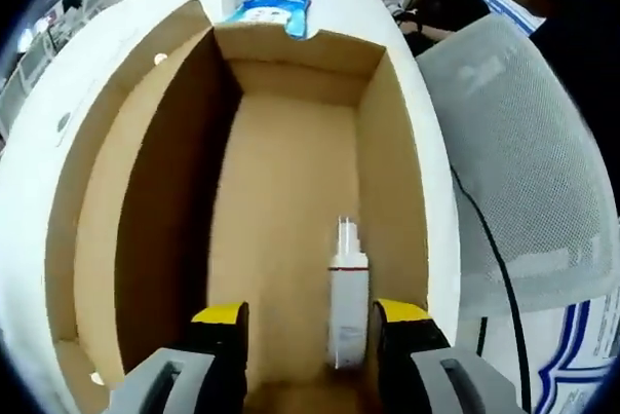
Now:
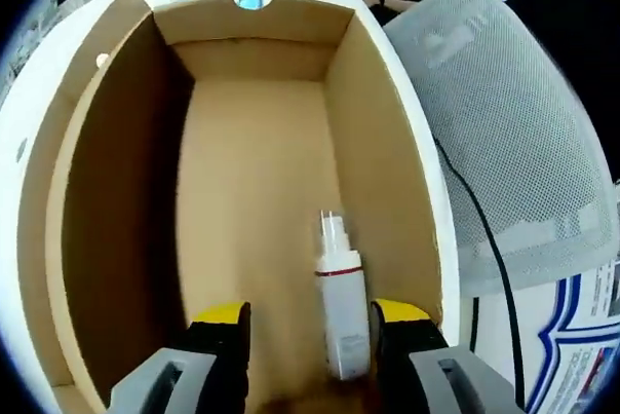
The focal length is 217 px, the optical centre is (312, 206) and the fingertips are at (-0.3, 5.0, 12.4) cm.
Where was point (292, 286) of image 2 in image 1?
[305, 281]
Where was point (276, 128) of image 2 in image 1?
[310, 146]
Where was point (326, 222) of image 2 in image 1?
[343, 227]
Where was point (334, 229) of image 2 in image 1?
[348, 233]
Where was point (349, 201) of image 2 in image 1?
[364, 213]
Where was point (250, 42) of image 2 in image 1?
[295, 67]
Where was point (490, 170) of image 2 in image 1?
[504, 198]
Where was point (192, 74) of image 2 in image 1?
[241, 88]
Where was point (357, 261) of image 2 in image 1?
[365, 262]
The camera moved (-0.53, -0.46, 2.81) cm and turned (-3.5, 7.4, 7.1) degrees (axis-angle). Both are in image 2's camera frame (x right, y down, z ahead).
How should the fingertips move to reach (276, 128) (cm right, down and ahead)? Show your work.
In image 1: (310, 146)
Lens distortion: small
Without the rotation = (310, 146) rotated by (3.5, -7.4, -7.1) degrees = (273, 133)
Disparity in y = 133 - 128 = 5 px, too small to triangulate
Estimated depth ≈ 16.8 cm
Right of the camera ≈ -3.0 cm
Down from the camera ≈ -6.4 cm
Offset = (right, down, depth) - fingertips = (-3.0, -6.4, 16.8) - (-0.3, 5.0, 12.4) = (-2.7, -11.4, 4.4) cm
Between the fingers? no
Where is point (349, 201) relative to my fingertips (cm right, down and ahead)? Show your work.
In image 1: (364, 213)
Lens distortion: too large to triangulate
Estimated depth ≈ 15.4 cm
Right of the camera = (x - centre x) × depth / focal length = (349 - 312) × 15.4 / 217 = 2.6 cm
Down from the camera = (y - centre y) × depth / focal length = (201 - 206) × 15.4 / 217 = -0.4 cm
Offset = (right, down, depth) - fingertips = (2.6, -0.4, 15.4) - (-0.3, 5.0, 12.4) = (2.9, -5.4, 3.0) cm
Between the fingers? no
